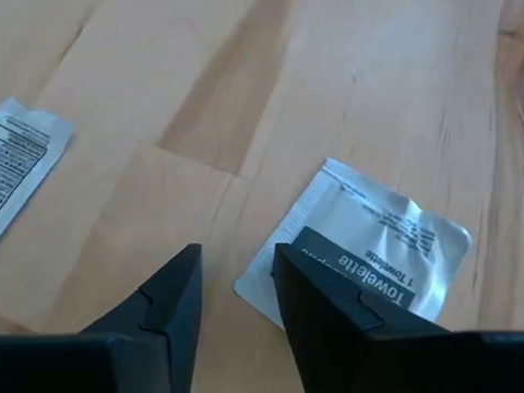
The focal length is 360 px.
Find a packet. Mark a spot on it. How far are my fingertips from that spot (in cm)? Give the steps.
Where the fingertips would meet: pixel (244, 257), depth ≈ 10.9 cm
Packet: pixel (354, 224), depth ≈ 9.1 cm
Ahead = object depth − fingertip depth = 9.1 − 10.9 = -1.8 cm
Right of the fingertips ≈ 2.6 cm
Down from the fingertips ≈ -1.2 cm
Distance = √(ahead² + right² + down²) = √((-1.8)² + 2.6² + (-1.2)²) = 3.4 cm
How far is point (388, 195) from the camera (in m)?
0.09
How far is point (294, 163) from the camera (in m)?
0.09
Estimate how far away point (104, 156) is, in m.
0.10
